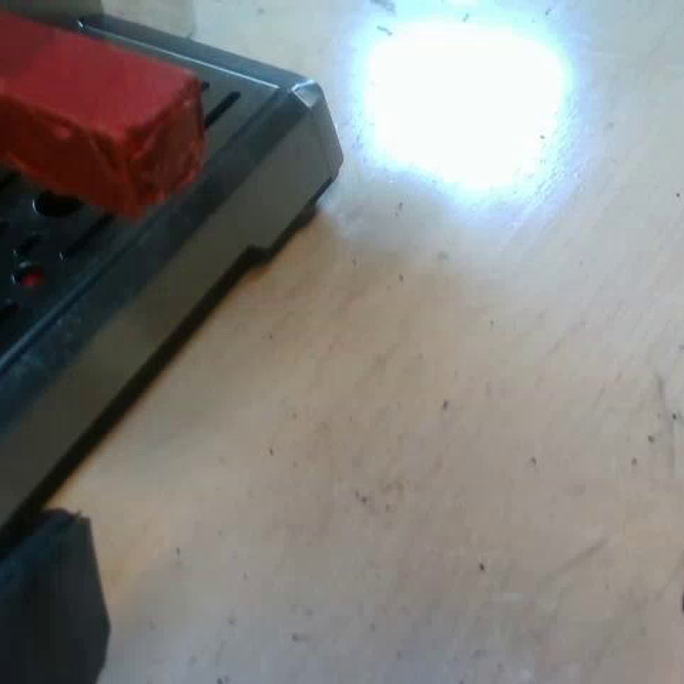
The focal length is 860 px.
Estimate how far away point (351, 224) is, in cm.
39.9
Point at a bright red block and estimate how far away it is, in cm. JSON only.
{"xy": [97, 120], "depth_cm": 12.8}
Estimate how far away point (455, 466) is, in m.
0.31
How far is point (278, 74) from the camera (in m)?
0.38
